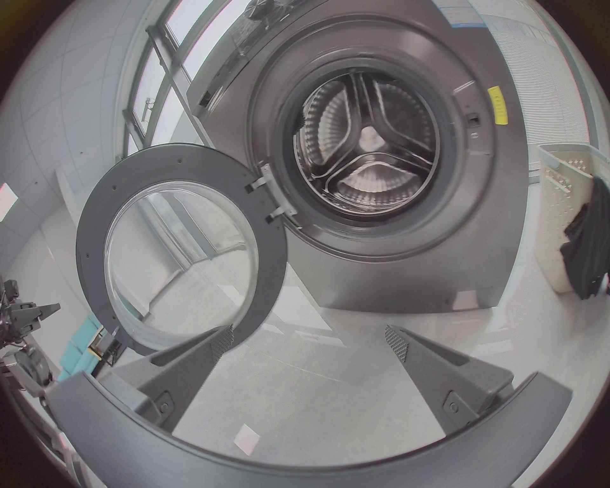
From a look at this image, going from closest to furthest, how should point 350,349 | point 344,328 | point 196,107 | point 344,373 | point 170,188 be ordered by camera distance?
1. point 170,188
2. point 196,107
3. point 344,373
4. point 350,349
5. point 344,328

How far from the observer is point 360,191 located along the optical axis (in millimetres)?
545

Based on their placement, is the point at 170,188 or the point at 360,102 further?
the point at 360,102

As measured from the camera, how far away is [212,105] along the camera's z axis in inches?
10.67

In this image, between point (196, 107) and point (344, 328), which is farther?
point (344, 328)

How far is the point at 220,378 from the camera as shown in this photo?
0.516 m

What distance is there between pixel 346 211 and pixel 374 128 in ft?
0.932

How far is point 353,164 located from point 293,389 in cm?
74.5

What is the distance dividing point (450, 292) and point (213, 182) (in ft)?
1.850

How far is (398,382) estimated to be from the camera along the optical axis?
293 mm

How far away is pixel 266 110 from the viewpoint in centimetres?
25.0

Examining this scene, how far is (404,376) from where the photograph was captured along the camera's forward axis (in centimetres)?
29.8

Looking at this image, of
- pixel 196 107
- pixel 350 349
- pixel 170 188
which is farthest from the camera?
pixel 350 349

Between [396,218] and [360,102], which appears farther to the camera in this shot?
[360,102]

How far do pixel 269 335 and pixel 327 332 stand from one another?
10.26 inches

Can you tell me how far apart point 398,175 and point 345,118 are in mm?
249

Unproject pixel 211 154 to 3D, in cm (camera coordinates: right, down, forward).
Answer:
(-17.6, -16.8, 26.1)

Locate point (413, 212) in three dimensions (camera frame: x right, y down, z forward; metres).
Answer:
(0.191, -0.056, 0.258)

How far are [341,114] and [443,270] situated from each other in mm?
520

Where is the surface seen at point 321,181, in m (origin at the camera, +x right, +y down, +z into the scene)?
(0.064, -0.238, 0.602)

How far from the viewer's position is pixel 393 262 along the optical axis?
0.333 meters

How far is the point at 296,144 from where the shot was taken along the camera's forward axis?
341 mm

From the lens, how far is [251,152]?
322 mm
